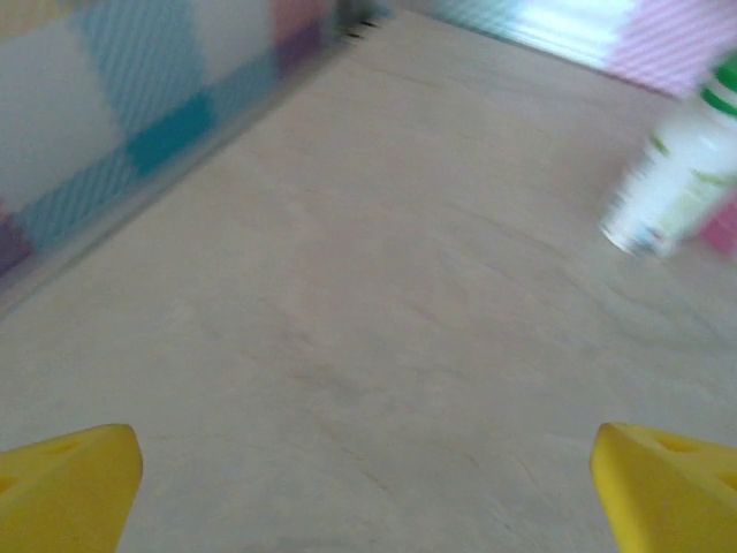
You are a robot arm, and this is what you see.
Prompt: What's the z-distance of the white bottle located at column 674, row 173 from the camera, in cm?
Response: 22.7

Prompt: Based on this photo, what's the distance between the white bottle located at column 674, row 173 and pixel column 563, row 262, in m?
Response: 0.070

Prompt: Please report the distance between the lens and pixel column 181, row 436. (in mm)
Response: 192

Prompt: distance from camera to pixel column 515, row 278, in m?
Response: 0.256

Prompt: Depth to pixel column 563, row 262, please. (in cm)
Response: 26.6

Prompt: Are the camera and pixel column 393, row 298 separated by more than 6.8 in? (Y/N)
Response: Y.

